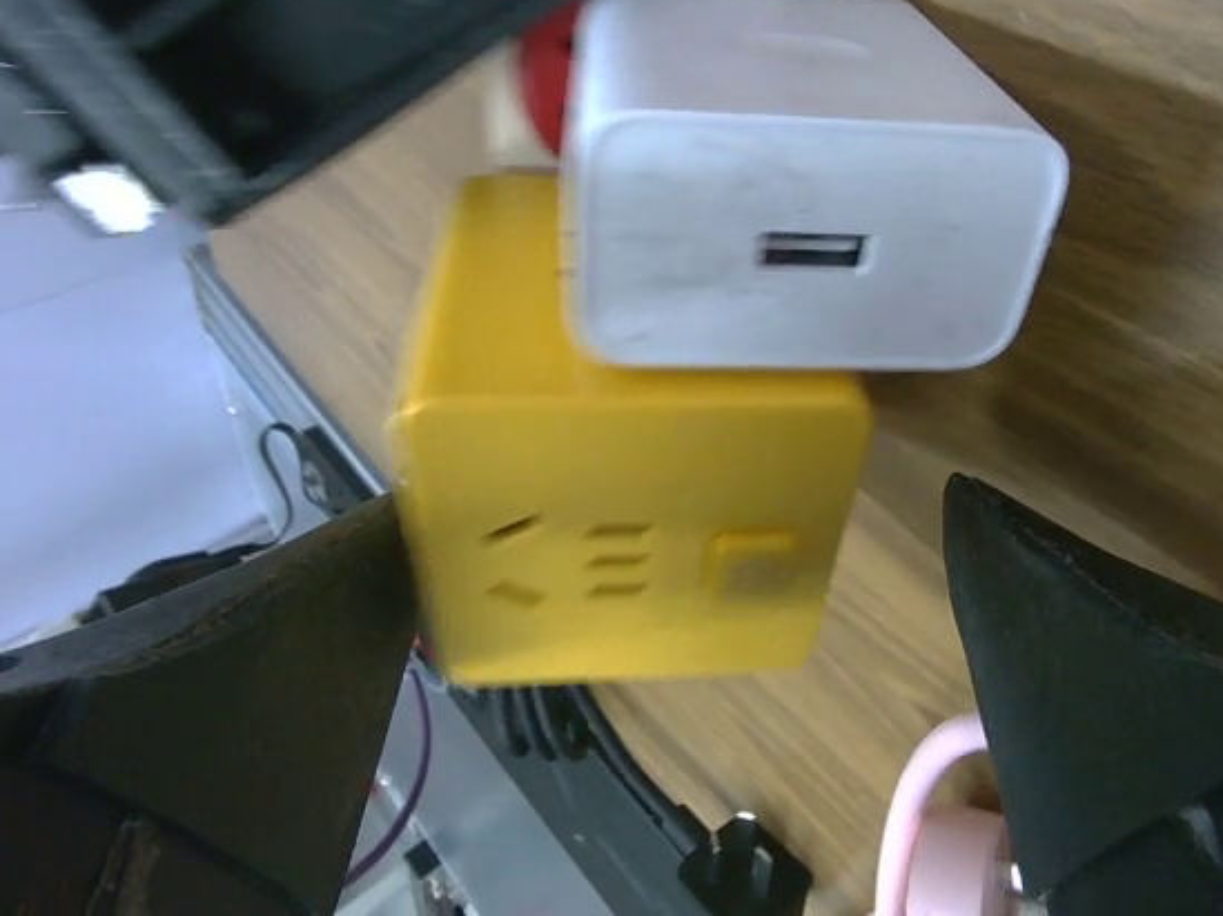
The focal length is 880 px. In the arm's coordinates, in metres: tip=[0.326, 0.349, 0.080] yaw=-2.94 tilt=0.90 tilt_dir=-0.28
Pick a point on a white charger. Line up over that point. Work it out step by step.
White charger: at (814, 201)
Going straight down, the gripper lands at: (871, 403)
Gap right in the image ≈ 0.032 m, after correcting for the viewing angle (in raw pixels, the point is left of the landing spot)
Gap up in the image ≈ 0.060 m
Image right, in the arm's axes = (cos(yaw), sin(yaw)) = (cos(-2.94), sin(-2.94)) = (-0.980, -0.200)
Image up, in the arm's axes = (-sin(yaw), cos(yaw)) = (0.200, -0.980)
Move = gap right · image right + gap up · image up = 0.032 · (-0.980, -0.200) + 0.060 · (0.200, -0.980) = (-0.019, -0.065) m
Target = tip + move = (0.326, 0.349) + (-0.019, -0.065) = (0.307, 0.284) m
Length of the move = √((-0.019)² + (-0.065)²) = 0.068 m
Lined up to begin with (within 0.02 m)? 0.068 ≥ 0.02, so no
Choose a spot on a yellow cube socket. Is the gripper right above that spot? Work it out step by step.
Yellow cube socket: at (636, 515)
Going straight down, the gripper lands at: (871, 403)
Gap right in the image ≈ 0.016 m, after correcting for the viewing angle (in raw pixels, the point is left of the landing spot)
Gap up in the image ≈ 0.016 m, after correcting for the viewing angle (in raw pixels, the point is below the landing spot)
Image right, in the arm's axes = (cos(yaw), sin(yaw)) = (cos(-2.94), sin(-2.94)) = (-0.980, -0.200)
Image up, in the arm's axes = (-sin(yaw), cos(yaw)) = (0.200, -0.980)
Move = gap right · image right + gap up · image up = 0.016 · (-0.980, -0.200) + 0.016 · (0.200, -0.980) = (-0.012, -0.019) m
Target = tip + move = (0.326, 0.349) + (-0.012, -0.019) = (0.314, 0.330) m
Length of the move = √((-0.012)² + (-0.019)²) = 0.022 m
Lined up (within 0.02 m)? 0.022 ≥ 0.02, so no
